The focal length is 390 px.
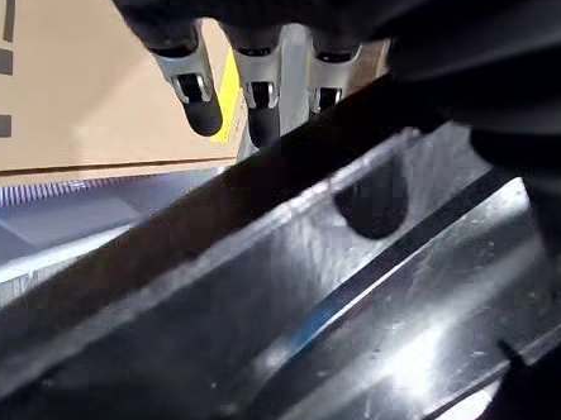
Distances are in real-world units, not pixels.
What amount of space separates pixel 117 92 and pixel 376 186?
305 millimetres

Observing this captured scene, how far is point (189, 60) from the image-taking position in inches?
4.85

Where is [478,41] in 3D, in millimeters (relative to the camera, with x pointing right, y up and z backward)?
(32, 27, -65)

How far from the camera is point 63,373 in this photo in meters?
0.07

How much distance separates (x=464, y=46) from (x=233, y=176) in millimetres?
51

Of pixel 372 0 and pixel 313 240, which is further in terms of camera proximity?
pixel 313 240

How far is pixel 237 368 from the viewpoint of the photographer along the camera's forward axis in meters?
0.11

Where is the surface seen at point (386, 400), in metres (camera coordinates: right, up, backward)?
(0.045, -0.081, -0.158)

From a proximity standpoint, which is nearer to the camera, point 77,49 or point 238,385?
point 238,385

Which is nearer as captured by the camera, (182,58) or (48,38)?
(182,58)

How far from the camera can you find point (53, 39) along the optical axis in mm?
288

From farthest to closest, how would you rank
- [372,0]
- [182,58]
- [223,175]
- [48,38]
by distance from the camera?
[48,38] > [182,58] > [223,175] > [372,0]

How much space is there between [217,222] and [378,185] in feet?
0.14

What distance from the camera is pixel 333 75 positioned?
0.16 metres

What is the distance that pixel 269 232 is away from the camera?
89 mm

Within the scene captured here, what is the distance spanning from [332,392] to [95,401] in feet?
0.29

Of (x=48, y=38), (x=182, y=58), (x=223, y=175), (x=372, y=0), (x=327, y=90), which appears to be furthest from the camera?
(x=48, y=38)

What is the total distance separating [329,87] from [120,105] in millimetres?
248

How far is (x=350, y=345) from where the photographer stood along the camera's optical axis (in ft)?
0.45

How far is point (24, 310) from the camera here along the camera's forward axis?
0.07m

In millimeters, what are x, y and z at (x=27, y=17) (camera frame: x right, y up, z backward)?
(-158, 120, -269)

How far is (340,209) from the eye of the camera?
0.10 metres
